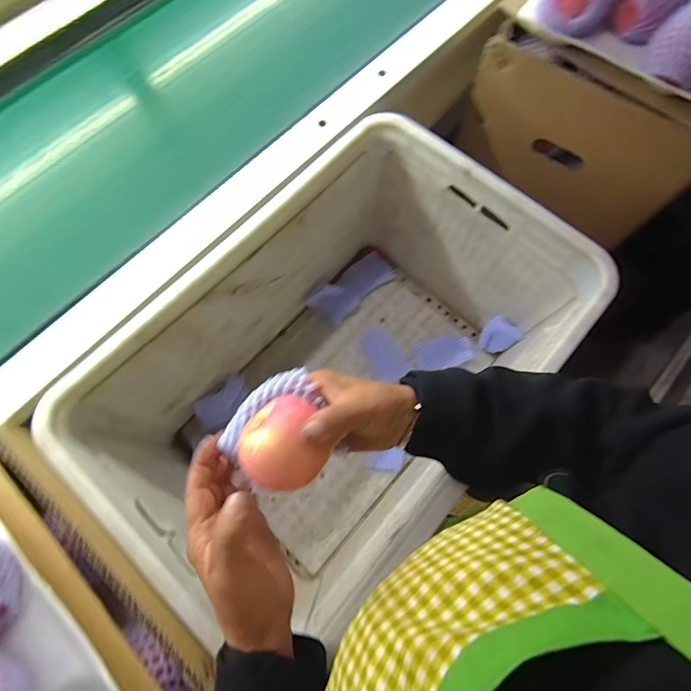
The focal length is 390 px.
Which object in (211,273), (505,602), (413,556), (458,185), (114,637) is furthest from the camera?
(458,185)

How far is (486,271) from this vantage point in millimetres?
562

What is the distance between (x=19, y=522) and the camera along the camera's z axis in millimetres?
315

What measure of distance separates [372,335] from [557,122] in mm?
401

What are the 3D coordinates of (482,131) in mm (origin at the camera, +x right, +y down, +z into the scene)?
(203, -318, 586)

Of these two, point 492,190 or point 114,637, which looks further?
point 492,190

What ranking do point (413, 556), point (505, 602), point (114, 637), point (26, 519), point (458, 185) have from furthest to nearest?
point (458, 185) > point (26, 519) > point (114, 637) > point (413, 556) > point (505, 602)

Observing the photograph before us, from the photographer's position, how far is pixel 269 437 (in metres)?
0.253

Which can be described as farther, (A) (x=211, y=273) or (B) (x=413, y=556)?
(A) (x=211, y=273)

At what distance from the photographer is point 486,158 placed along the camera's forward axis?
62.0cm

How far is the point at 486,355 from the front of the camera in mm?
674

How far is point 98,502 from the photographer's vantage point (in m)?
0.349

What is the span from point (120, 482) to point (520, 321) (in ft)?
1.802

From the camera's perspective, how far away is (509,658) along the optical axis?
0.148m

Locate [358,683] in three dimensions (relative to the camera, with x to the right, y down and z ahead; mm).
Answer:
(6, 168, 197)

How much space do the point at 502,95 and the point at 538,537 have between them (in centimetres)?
55.8

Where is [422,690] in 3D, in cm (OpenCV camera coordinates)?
(3.3, 14.8, 16.9)

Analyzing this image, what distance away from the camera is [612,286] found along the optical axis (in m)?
0.407

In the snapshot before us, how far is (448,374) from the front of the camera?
33.1 centimetres

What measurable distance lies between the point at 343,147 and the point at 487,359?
41.3 cm

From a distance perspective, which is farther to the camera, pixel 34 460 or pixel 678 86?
pixel 678 86

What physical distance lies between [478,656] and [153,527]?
1.047 feet

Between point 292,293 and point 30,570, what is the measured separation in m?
0.438
